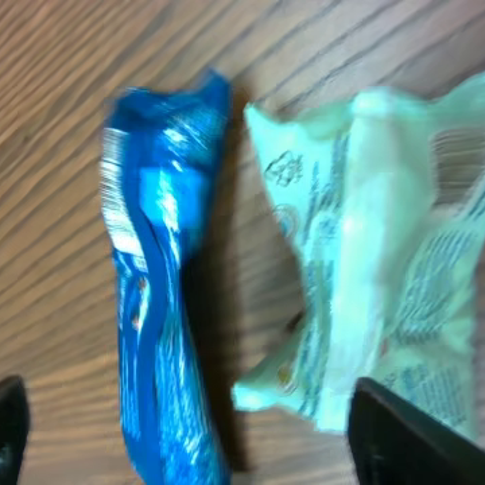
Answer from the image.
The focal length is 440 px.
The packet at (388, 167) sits 3.0 inches from the gripper's fingertips.
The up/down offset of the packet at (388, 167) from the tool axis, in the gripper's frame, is 1.7 inches up.
